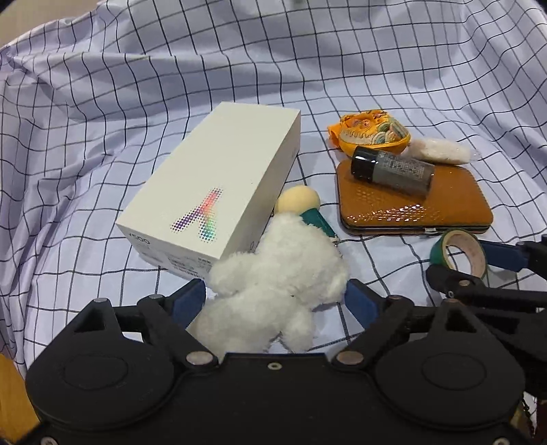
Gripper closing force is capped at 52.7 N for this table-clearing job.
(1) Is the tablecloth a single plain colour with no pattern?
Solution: No, it is pale with dark wavy lines forming a grid.
(2) Estimate the distance from the camera to the spot at [198, 68]. Answer in millimeters. Roughly is fine.
Solution: 290 mm
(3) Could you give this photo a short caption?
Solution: A game controller, a fluffy pale item, a white box and other small objects sit on a grid-patterned tablecloth.
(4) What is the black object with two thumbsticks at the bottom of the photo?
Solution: It is a game controller.
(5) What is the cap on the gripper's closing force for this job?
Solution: The closing force is capped at 52.7 N.
